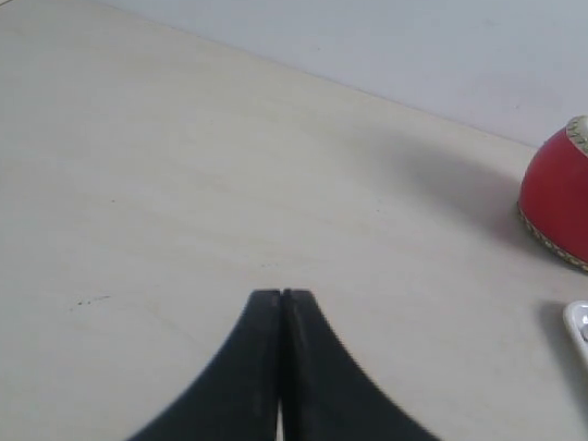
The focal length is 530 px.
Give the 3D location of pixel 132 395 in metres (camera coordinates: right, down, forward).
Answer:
(-0.084, 0.090, 0.283)

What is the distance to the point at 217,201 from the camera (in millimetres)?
419

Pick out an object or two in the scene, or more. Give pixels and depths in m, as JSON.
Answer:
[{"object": "drum", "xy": [583, 204], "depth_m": 0.463}]

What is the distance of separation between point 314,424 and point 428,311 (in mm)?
342

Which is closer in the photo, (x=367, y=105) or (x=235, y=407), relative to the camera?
(x=235, y=407)

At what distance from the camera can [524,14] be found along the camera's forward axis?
58.1cm

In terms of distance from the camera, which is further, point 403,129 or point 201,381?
point 403,129

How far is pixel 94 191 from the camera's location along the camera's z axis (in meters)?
0.388

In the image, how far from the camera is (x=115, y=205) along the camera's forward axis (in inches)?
15.08

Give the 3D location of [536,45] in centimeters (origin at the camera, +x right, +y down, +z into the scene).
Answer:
(27.1, -19.6, 60.0)

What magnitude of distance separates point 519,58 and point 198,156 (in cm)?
39.5

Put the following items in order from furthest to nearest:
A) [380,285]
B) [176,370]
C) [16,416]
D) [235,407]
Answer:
[380,285]
[176,370]
[16,416]
[235,407]

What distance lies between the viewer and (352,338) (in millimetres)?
357

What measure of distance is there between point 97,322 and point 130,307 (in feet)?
0.068

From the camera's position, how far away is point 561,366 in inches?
15.57

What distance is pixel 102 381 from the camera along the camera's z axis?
0.284m

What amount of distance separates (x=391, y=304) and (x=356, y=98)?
0.327m

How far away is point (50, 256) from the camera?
0.333 m
